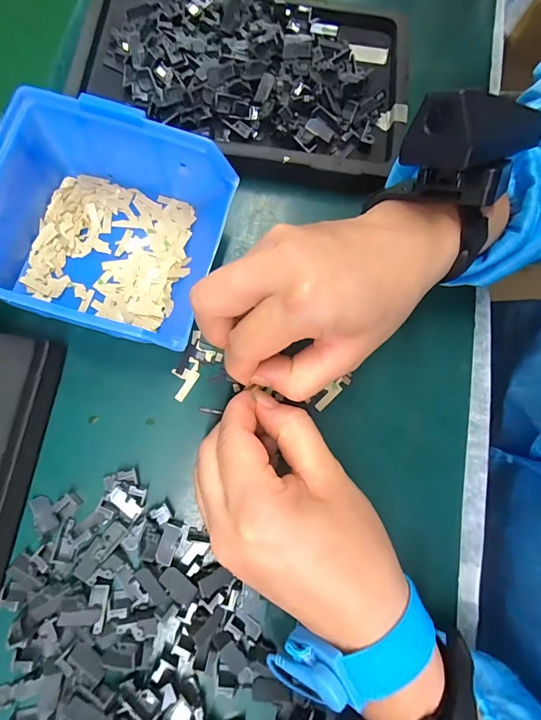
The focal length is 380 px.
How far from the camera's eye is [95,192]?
25.6 cm

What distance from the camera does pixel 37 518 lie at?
0.723 feet

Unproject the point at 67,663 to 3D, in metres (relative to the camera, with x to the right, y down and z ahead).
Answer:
(-0.109, 0.161, 0.209)

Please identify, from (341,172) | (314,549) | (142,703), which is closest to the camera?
(314,549)

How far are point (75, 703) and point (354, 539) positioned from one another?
0.585ft

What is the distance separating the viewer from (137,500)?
22.6 cm

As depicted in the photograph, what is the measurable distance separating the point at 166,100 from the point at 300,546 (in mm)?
287

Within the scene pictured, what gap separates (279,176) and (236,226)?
0.160 feet

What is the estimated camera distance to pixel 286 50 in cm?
27.3

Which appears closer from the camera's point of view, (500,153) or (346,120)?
(500,153)

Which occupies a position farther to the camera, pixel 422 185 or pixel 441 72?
pixel 441 72

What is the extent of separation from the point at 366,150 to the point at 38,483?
318mm

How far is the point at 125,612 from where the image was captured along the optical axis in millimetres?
219

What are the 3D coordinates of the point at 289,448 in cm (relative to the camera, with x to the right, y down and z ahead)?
(0.8, 4.1, 18.5)

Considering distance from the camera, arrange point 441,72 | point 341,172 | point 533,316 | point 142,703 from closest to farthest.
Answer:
1. point 142,703
2. point 341,172
3. point 441,72
4. point 533,316

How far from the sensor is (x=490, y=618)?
278 mm

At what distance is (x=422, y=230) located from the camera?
0.605 feet

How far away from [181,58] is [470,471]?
0.351 metres

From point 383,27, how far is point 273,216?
18.6 centimetres

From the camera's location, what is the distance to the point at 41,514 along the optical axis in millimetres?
222

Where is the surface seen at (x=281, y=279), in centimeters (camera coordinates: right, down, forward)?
(0.4, -3.4, 15.7)

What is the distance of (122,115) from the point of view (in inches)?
8.02

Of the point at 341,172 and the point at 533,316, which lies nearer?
the point at 341,172
